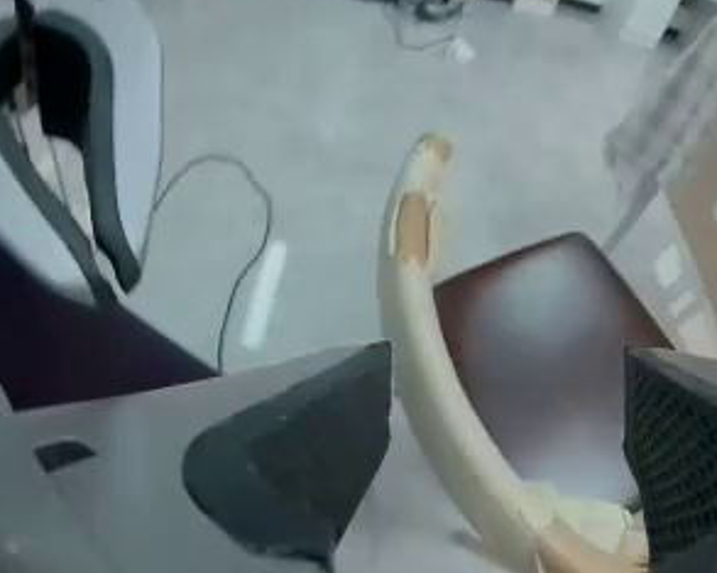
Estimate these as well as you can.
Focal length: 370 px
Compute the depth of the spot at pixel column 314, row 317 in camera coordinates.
96.2 centimeters
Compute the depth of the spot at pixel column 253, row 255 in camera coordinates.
105.1 centimeters
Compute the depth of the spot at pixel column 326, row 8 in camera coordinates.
193.2 centimeters
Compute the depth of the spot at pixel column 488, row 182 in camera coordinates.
119.2 centimeters
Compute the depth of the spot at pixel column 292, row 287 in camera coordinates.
100.3 centimeters
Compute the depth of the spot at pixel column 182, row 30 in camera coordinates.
172.9 centimeters
